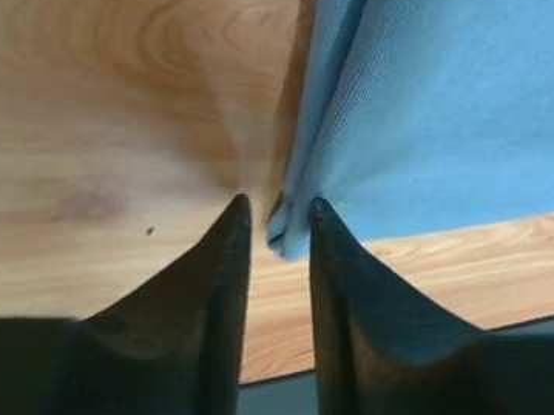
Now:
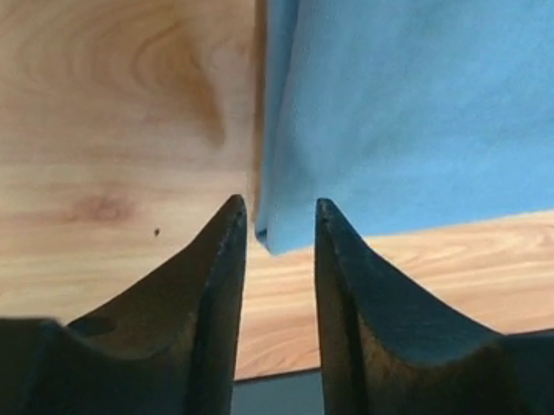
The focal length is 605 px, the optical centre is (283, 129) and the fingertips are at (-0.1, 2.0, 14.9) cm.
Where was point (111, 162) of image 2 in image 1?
[104, 153]
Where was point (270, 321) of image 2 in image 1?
[265, 323]
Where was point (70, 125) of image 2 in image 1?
[61, 109]
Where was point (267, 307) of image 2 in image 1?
[263, 309]
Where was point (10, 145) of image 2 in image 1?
out of view
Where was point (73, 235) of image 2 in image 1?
[57, 236]
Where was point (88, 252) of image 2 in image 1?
[73, 255]
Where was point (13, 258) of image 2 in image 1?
out of view
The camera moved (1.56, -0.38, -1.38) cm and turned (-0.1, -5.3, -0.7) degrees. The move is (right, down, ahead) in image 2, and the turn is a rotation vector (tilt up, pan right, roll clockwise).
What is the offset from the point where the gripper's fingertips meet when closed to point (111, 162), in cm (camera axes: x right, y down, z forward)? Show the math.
Match in image 1: (104, 153)
Lens distortion: small
With the camera's turn undone = (104, 153) rotated by (0.1, 5.3, 0.7) degrees = (163, 150)
Parallax in x = 163 − 111 = 52 px
Pixels from centre = 163 − 283 = -120 px
Depth = (focal length × move right − pixels from centre × move ahead) ÷ parallax = (605 × 1.56 − (-120) × (-1.38)) ÷ 52 = (943.8 − 165.6) ÷ 52 = 778.2 ÷ 52 = 15.0 cm
Right of the camera = (x − centre x) × depth ÷ focal length = (111 − 283) × 15.0 ÷ 605 = -4.3 cm
Down from the camera = (y − centre y) × depth ÷ focal length = (162 − 129) × 15.0 ÷ 605 = 0.8 cm
Offset = (right, down, depth) − fingertips = (-4.3, 0.8, 15.0) − (-0.1, 2.0, 14.9) = (-4.2, -1.2, 0.1) cm
Is that point where the fingertips would close? maybe
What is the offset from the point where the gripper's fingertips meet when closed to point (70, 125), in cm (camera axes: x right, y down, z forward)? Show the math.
Match in image 1: (61, 109)
Lens distortion: small
With the camera's turn undone = (61, 109) rotated by (0.1, 5.3, 0.7) degrees = (123, 106)
Parallax in x = 123 − 70 = 53 px
Pixels from centre = 123 − 283 = -160 px
Depth = (focal length × move right − pixels from centre × move ahead) ÷ parallax = (605 × 1.56 − (-160) × (-1.38)) ÷ 53 = (943.8 − 220.8) ÷ 53 = 723 ÷ 53 = 13.6 cm
Right of the camera = (x − centre x) × depth ÷ focal length = (70 − 283) × 13.6 ÷ 605 = -4.8 cm
Down from the camera = (y − centre y) × depth ÷ focal length = (125 − 129) × 13.6 ÷ 605 = -0.1 cm
Offset = (right, down, depth) − fingertips = (-4.8, -0.1, 13.6) − (-0.1, 2.0, 14.9) = (-4.7, -2.1, -1.3) cm
Is that point where the fingertips would close? no
